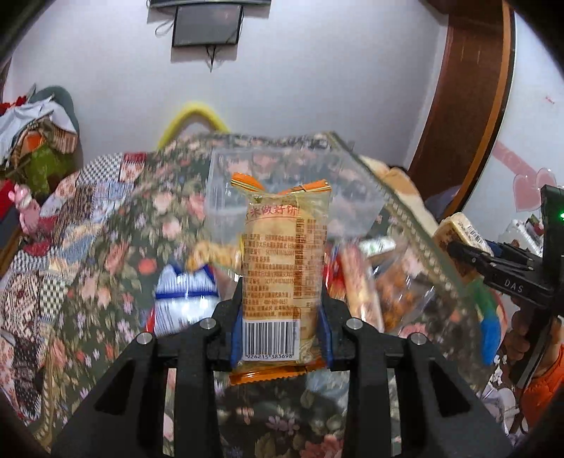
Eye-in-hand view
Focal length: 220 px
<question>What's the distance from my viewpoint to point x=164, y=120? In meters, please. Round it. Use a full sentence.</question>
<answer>Looking through the camera, point x=164, y=120 is about 1.14 m away.</answer>
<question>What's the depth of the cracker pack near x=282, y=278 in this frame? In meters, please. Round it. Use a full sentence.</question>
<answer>Along the camera's viewing axis, the cracker pack near x=282, y=278 is 0.09 m out.</answer>
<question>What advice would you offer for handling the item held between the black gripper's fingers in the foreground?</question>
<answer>Grip it gently and keep it steady, so that its contents are not crushed.</answer>
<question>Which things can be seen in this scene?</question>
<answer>In view are packaged snacks, a clear plastic container, a floral cloth, black grippers, a wooden door and a wall-mounted screen.</answer>
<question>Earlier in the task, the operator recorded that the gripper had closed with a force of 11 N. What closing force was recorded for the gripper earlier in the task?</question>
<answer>11 N.</answer>
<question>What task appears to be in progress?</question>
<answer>Picking up and sorting packaged items.</answer>
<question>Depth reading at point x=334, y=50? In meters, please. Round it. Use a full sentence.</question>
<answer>The camera's distance to point x=334, y=50 comes out to 1.13 m.</answer>
